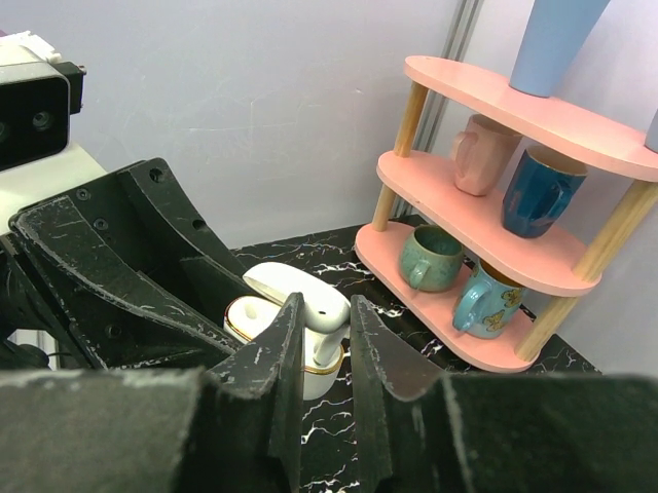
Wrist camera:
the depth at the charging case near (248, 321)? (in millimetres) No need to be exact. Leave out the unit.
167
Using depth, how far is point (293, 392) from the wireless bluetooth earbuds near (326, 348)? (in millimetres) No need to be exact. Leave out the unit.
72
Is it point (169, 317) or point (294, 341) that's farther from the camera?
point (169, 317)
